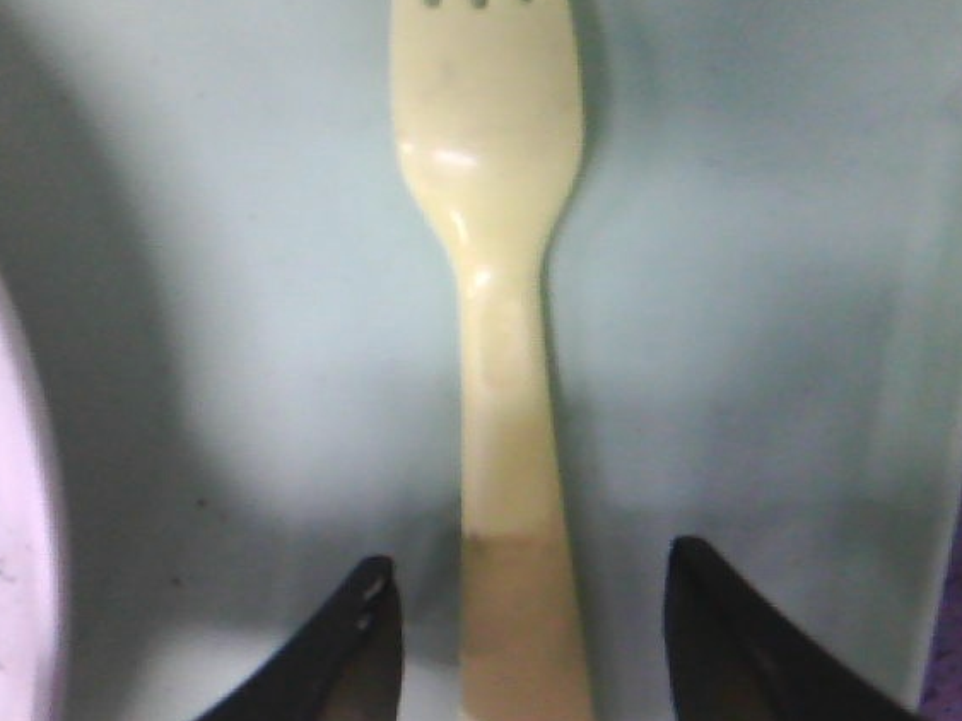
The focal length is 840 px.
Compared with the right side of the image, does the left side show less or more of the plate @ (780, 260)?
Less
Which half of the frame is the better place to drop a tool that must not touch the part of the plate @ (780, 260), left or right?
Left
